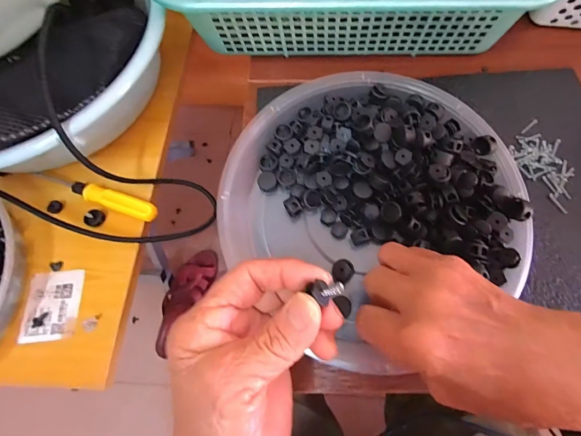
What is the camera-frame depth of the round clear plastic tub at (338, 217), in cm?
28.6
